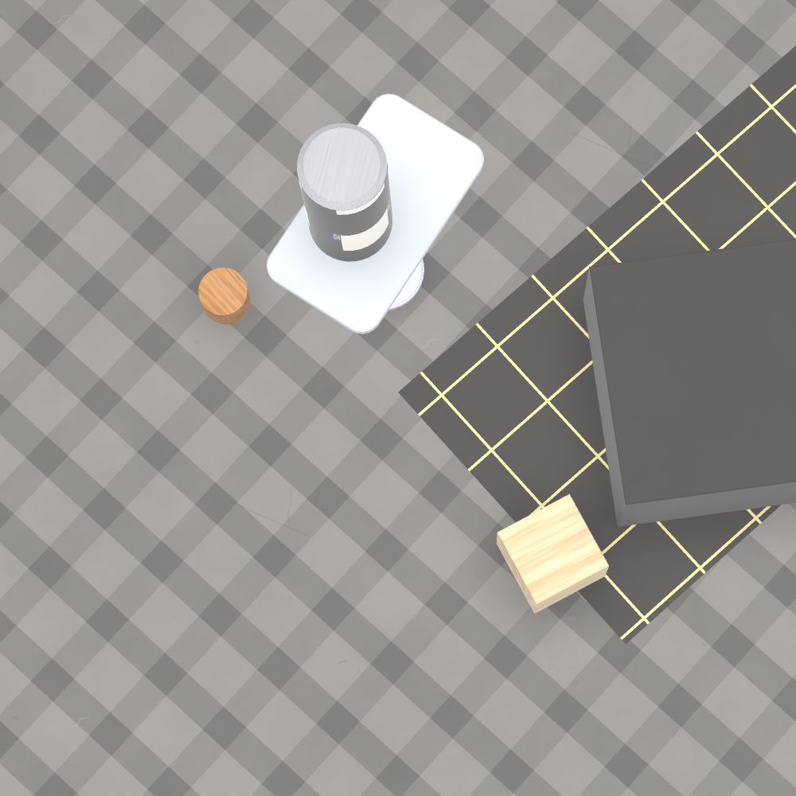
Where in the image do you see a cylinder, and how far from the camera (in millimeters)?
(224, 295), 1901 millimeters

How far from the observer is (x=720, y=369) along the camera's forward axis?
181.2 cm

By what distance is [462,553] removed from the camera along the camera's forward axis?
189.1 cm

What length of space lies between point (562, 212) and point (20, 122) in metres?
0.383

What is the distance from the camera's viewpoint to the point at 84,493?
6.251 feet

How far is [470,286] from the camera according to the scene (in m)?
1.927

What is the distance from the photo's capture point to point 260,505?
190.1cm

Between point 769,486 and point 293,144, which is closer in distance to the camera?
point 769,486

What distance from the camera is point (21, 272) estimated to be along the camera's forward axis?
1.936 m

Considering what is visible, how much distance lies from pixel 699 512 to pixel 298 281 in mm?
322

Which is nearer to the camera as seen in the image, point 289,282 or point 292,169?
point 289,282

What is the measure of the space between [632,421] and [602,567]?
10.1 cm

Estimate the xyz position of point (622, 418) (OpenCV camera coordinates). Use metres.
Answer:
(0.144, 0.013, 1.807)

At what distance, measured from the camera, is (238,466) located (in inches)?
75.05

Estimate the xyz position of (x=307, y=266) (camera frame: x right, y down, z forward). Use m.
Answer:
(-0.057, -0.083, 1.767)

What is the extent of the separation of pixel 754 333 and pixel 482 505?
0.732ft

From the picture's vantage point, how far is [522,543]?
72.32 inches

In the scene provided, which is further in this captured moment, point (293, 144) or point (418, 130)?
point (293, 144)
